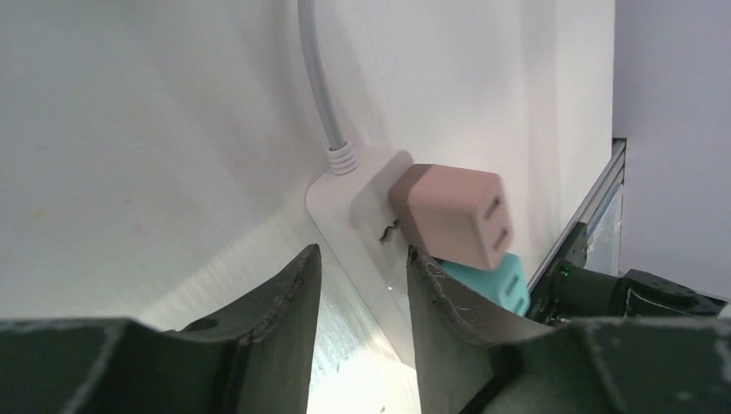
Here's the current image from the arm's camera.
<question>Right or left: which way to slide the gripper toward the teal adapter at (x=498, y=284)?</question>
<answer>right</answer>
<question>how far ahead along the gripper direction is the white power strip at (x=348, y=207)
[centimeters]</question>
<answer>1.7 cm</answer>
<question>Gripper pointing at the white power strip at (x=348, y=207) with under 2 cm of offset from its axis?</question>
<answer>yes</answer>
